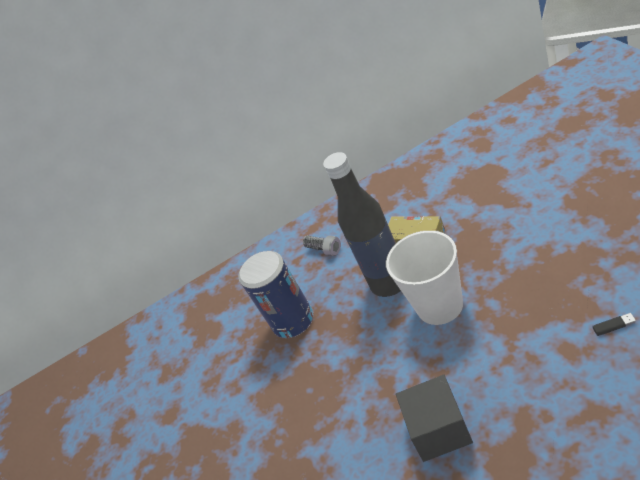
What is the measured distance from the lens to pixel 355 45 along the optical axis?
1.248 metres

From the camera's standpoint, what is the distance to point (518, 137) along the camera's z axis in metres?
1.091

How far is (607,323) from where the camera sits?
78.9cm

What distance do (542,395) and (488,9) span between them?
0.842 m

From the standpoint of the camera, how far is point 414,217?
1.004 m

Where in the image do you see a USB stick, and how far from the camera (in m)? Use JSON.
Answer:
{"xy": [613, 324], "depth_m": 0.785}

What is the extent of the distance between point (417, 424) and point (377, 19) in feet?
2.589

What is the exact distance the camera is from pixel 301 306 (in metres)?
0.942

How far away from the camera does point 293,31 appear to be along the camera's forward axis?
3.896 feet

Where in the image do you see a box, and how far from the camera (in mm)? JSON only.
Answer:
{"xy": [433, 418], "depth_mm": 734}

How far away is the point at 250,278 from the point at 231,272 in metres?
0.224

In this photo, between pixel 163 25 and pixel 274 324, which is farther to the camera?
pixel 163 25

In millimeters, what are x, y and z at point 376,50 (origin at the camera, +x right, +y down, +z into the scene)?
(107, -359, 1271)

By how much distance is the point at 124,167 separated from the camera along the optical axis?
3.938 ft

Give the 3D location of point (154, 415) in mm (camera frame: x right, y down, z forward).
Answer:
(-236, 250, 958)

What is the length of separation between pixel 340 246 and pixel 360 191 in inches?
8.42

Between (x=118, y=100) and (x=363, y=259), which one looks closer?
(x=363, y=259)

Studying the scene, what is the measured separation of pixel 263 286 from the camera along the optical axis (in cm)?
88.7

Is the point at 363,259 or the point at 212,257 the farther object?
the point at 212,257
